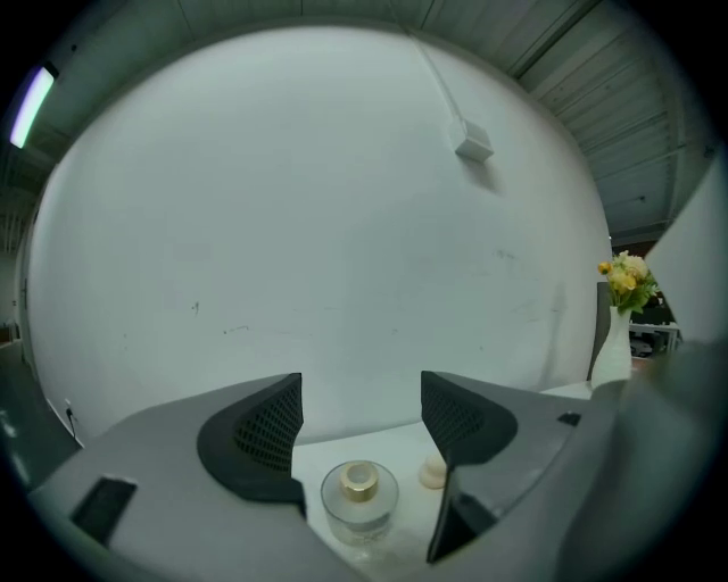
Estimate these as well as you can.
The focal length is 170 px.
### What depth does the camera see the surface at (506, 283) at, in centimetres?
Estimated at 30.1 centimetres.

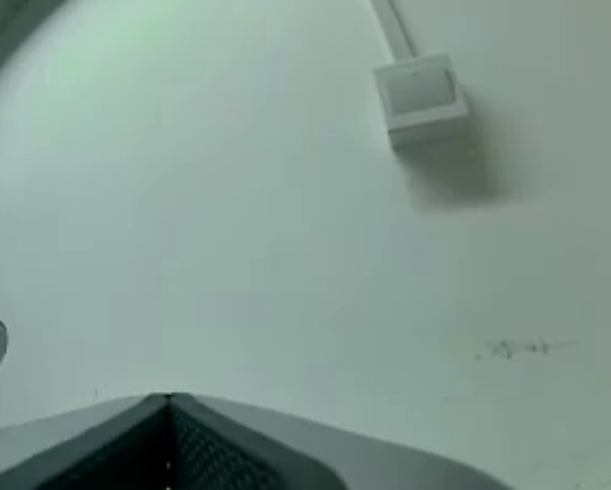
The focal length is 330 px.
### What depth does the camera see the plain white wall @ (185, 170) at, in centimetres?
Estimated at 45.9 centimetres.

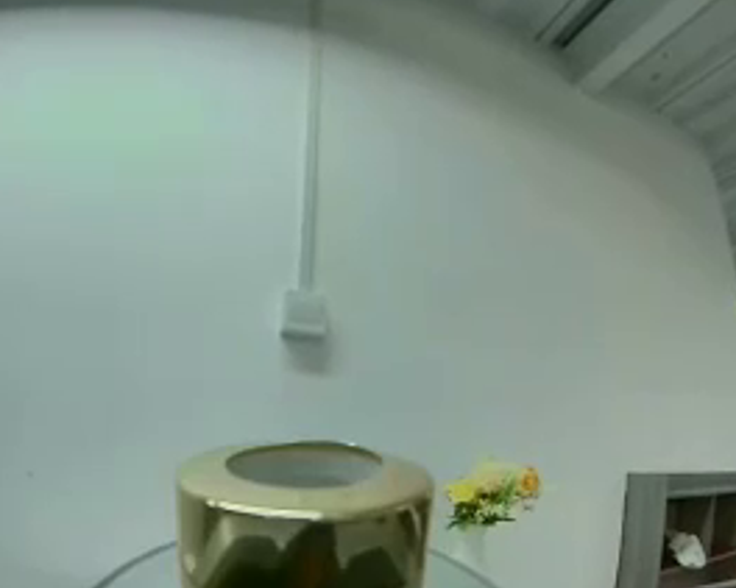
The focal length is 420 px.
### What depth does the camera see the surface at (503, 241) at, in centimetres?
Estimated at 113.9 centimetres.

